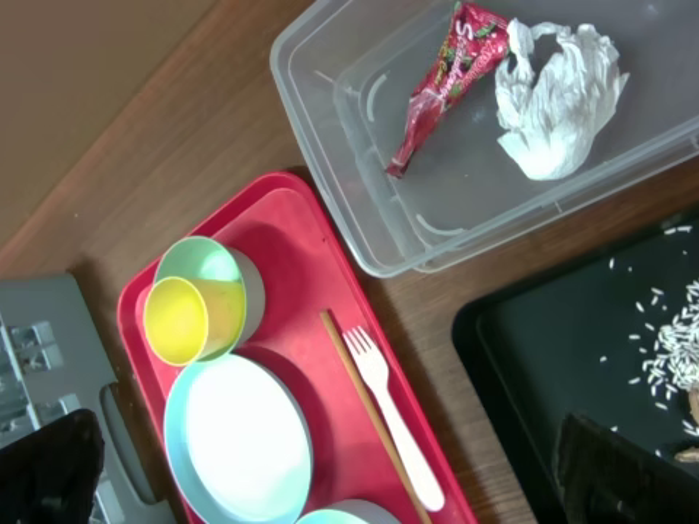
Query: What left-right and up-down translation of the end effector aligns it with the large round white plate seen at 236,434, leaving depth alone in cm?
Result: 9.4 centimeters left, 28.8 centimeters down.
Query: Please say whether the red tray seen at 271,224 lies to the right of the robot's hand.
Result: No.
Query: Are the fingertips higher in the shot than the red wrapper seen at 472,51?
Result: No.
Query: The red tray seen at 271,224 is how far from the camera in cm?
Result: 45.5 centimeters.
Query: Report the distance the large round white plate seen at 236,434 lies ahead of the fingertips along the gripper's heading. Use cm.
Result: 29.0 centimeters.
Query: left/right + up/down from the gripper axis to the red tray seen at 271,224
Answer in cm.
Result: 5.6 centimeters left, 8.6 centimeters down.
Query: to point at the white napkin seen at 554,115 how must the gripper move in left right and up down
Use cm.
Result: 14.2 centimeters right, 3.1 centimeters up.
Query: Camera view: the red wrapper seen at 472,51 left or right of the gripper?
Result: Right.
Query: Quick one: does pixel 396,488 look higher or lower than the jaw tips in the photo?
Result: Lower.
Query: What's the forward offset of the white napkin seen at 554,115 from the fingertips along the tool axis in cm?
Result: 23.9 centimeters.
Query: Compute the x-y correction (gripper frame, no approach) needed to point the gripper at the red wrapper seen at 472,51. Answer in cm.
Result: 10.4 centimeters right, 6.8 centimeters up.
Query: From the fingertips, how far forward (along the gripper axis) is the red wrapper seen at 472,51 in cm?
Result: 30.4 centimeters.
